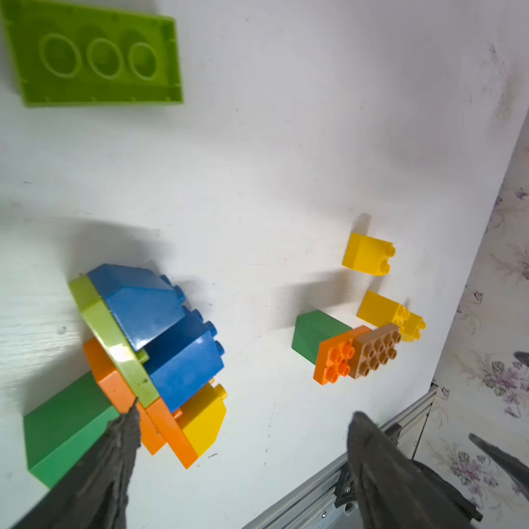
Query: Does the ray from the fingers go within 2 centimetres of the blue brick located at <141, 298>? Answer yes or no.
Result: No
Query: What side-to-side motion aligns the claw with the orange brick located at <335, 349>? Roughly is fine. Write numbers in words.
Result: Right seven centimetres
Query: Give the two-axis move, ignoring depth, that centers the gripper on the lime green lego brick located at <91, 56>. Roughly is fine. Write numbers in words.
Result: Left six centimetres and up ten centimetres
